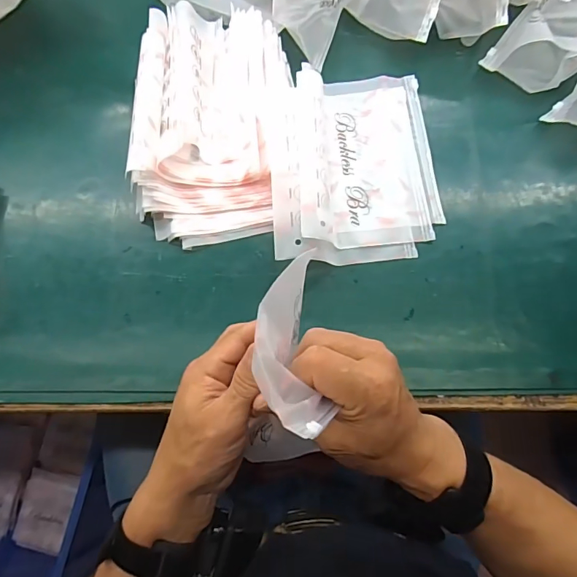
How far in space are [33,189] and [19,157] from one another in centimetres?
4.8

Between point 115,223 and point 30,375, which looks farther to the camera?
point 115,223

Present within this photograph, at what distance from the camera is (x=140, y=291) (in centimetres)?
42.2

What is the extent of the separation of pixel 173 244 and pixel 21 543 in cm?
98.7

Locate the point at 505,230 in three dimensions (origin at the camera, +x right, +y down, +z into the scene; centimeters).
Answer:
(22.0, -5.9, 43.2)

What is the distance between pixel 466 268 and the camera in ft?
1.396

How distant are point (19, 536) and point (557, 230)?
1234mm

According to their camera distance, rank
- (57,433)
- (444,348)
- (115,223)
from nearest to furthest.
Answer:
(444,348)
(115,223)
(57,433)

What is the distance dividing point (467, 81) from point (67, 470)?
117.4 centimetres

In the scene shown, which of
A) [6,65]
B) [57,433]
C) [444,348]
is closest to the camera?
[444,348]

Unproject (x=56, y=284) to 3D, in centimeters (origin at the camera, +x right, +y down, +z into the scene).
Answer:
(-23.1, -0.4, 42.7)

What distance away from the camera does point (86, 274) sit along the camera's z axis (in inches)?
16.87

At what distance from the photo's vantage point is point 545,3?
17.76 inches

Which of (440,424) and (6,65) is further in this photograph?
(6,65)

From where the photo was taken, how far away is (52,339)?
41.2 cm

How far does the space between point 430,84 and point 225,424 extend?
1.474 feet

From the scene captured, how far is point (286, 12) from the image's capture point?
0.471 m

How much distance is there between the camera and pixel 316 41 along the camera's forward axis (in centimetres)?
48.1

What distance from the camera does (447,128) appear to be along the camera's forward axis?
476 millimetres

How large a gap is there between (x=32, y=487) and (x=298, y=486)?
80.7 centimetres

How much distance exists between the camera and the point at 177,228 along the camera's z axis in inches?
17.09

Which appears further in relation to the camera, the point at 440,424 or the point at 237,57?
the point at 237,57

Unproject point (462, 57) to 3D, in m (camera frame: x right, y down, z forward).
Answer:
(0.204, -0.272, 0.498)
